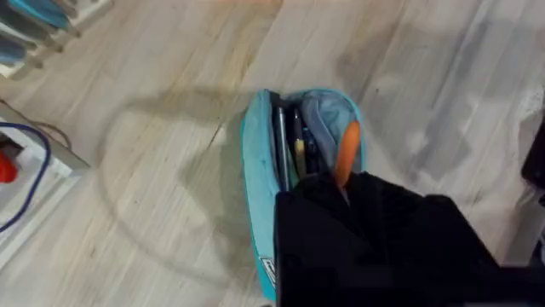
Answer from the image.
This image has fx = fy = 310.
Compared with the spot at 80,42, is the spot at 490,147 farther from the camera?
Yes

Report the depth value at the spot at 149,12. Use inches. Digits only.
13.2

The spot at 57,260 is how far from the camera in inches? Digits only.
12.6

How much distance separates the camera from the spot at 357,36 in inches? Digits only.
14.8

i need the depth for the spot at 54,229
Use inches. Digits only.
12.5

Please report the distance between the lens and the spot at 138,67. Use inches. Digits only.
13.1

